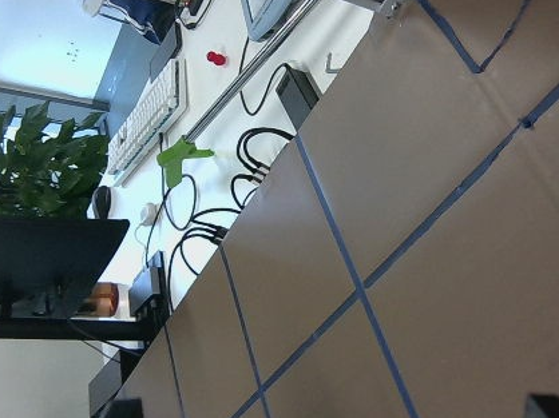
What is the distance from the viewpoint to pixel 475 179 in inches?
21.74

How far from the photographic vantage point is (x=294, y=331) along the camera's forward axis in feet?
2.52

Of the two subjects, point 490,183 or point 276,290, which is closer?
point 490,183

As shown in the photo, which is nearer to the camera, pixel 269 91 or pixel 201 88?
pixel 269 91

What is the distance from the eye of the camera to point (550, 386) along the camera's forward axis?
0.48m

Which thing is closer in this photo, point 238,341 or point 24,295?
point 238,341

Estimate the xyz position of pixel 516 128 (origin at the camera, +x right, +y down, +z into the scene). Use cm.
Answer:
(19.9, -6.7, 52.0)

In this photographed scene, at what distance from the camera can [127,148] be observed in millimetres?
1503

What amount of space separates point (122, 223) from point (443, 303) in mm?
688

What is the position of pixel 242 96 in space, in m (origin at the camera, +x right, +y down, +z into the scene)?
(-0.064, -0.195, 1.072)

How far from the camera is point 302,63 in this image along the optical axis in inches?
36.57

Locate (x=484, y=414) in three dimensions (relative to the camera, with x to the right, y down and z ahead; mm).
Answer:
(171, 172, 524)

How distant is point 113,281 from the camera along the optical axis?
156.6cm

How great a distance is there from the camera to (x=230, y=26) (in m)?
1.15

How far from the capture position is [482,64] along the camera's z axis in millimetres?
556

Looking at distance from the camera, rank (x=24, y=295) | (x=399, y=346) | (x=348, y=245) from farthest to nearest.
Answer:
(x=24, y=295) → (x=348, y=245) → (x=399, y=346)

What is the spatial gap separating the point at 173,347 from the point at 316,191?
0.46 m

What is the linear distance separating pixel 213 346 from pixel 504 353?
52.5 centimetres

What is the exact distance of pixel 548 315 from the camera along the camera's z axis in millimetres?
482

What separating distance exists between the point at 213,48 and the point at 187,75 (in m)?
0.12

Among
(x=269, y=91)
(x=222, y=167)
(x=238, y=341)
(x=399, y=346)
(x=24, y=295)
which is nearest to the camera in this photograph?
(x=399, y=346)

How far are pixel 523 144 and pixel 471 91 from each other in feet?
0.26

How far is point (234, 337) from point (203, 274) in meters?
0.14
